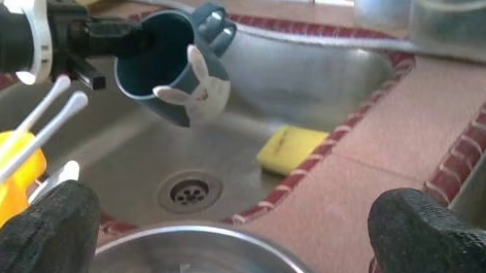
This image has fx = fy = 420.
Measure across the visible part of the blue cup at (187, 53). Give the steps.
Actual size ≈ 10.4 cm
Endpoints: (154, 110), (217, 5)
Apparent size = √((217 - 154)² + (110 - 5)²) = 122 px
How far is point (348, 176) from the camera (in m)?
0.261
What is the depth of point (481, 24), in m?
0.316
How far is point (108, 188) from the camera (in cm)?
55.6
